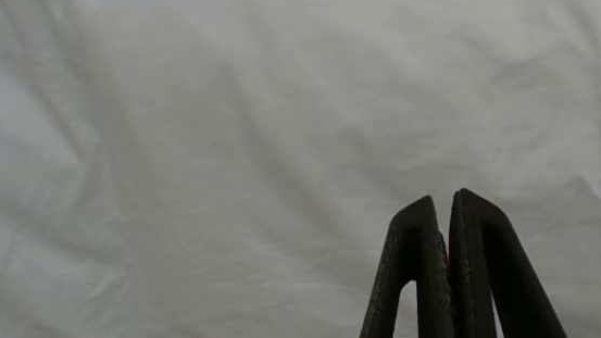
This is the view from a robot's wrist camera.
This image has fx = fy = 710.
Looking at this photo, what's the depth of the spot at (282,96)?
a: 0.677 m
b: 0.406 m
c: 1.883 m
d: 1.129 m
b
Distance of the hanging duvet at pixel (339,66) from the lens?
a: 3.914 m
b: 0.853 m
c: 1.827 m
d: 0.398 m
d
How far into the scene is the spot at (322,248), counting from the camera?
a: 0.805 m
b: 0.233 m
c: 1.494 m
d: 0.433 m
d
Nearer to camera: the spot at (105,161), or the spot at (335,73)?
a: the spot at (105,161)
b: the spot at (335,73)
b
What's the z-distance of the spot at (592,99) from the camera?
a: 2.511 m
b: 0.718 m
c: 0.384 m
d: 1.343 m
c
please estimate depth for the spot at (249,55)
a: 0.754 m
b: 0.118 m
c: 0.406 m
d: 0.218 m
c
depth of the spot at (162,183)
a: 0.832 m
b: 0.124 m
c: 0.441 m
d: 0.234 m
c
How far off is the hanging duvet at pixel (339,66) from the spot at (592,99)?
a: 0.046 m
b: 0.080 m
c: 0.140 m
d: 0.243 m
c
